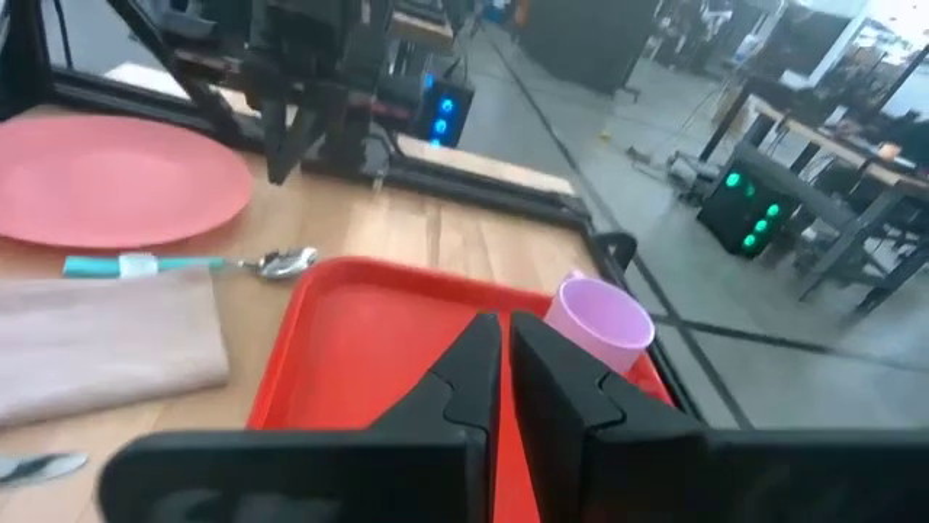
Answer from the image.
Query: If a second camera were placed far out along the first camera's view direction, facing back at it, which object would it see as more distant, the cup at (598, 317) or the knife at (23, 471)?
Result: the knife
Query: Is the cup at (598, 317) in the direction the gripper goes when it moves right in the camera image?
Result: yes
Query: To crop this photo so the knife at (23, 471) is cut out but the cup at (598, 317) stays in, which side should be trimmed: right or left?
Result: left
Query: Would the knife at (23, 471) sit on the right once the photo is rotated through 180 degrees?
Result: yes
